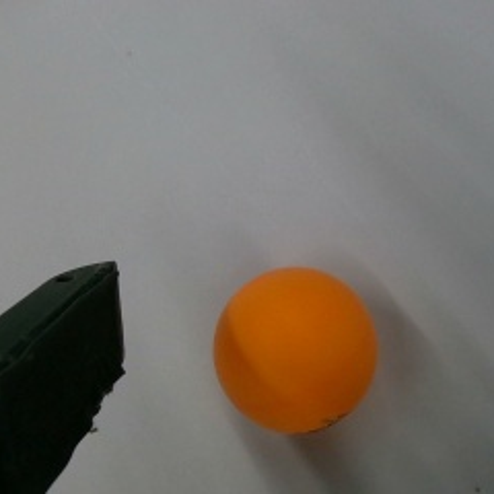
Width-wise, the orange ball comes in at 0.039 meters.
The depth of the orange ball is 0.102 meters.
